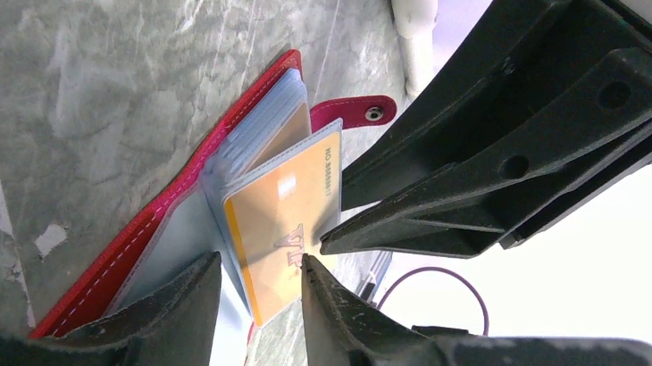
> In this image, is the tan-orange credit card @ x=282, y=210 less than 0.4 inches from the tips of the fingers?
no
